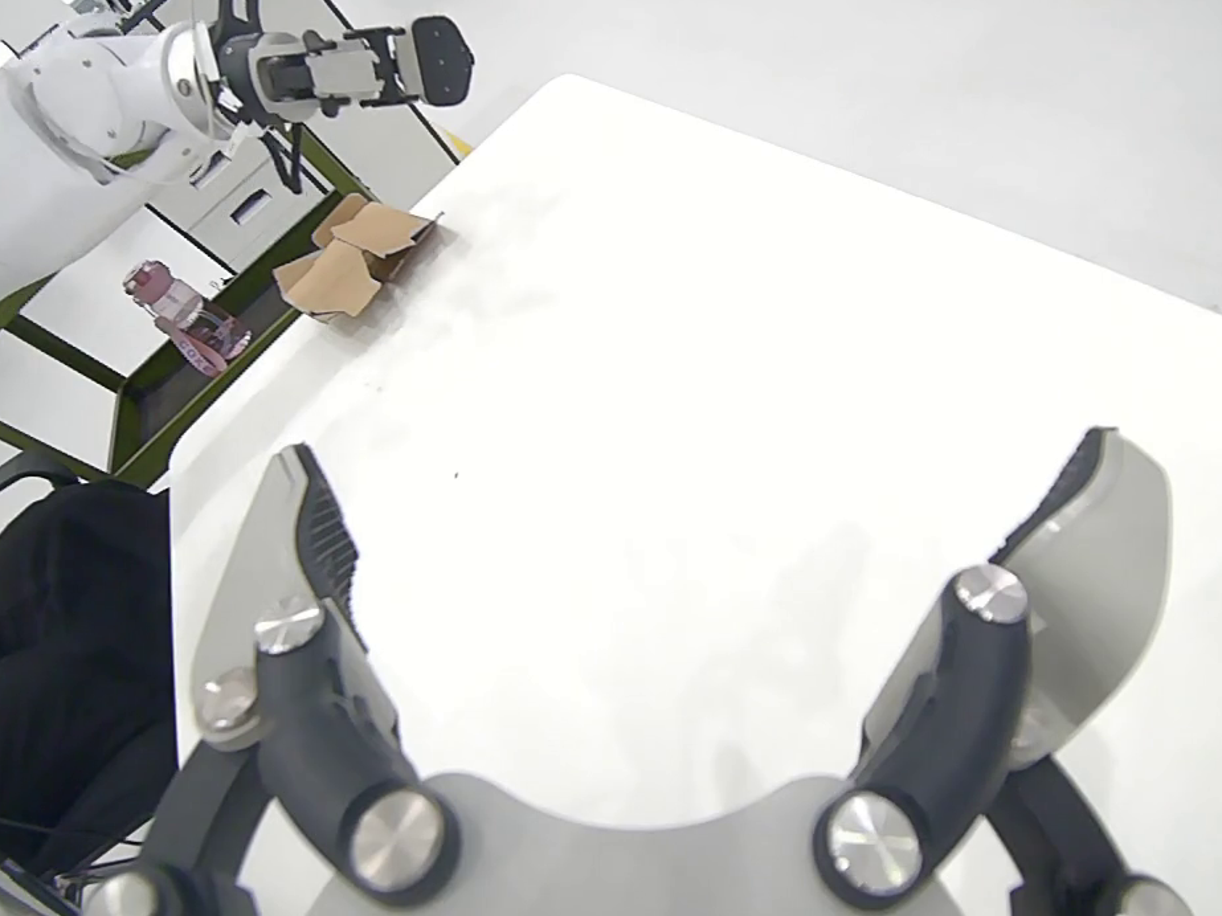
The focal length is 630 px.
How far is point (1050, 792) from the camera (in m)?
0.07
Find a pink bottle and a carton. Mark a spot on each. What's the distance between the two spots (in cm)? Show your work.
Pink bottle: pixel (207, 336), depth ≈ 96.4 cm
Carton: pixel (366, 240), depth ≈ 58.6 cm
Offset in the image plane ≈ 45.6 cm
Depth offset = 96.4 − 58.6 = 37.8 cm
Distance = √(offset in the image plane² + depth offset²) = √(45.6² + 37.8²) = 59.2 cm
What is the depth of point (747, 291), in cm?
40.0
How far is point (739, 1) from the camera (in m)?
1.95
